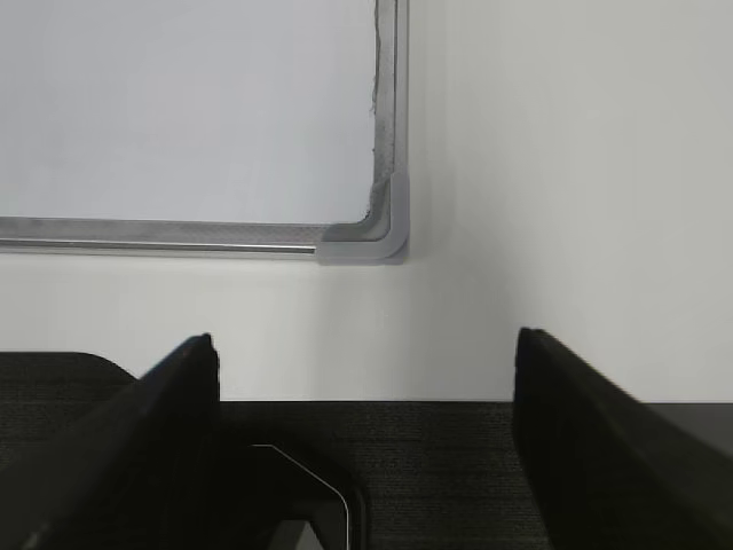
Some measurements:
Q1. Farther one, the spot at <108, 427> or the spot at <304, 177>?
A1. spot at <304, 177>

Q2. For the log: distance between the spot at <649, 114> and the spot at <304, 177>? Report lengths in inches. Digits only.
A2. 7

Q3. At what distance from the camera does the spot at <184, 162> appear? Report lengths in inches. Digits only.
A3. 12

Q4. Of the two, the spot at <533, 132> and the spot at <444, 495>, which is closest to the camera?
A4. spot at <533, 132>

